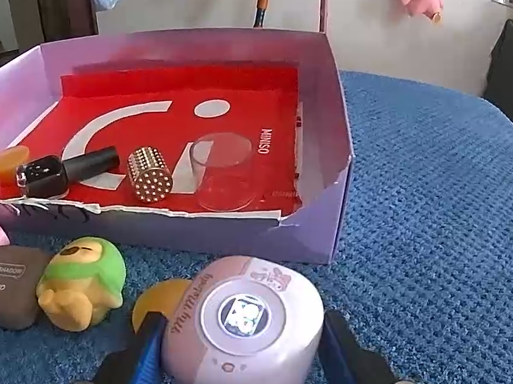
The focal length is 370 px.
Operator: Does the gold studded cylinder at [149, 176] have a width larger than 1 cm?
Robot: Yep.
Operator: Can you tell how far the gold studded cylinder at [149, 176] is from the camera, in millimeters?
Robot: ~224 mm.
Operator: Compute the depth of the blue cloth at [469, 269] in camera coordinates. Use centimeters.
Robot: ~18.9 cm.
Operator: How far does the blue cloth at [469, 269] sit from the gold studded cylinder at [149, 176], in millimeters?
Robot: ~205 mm.
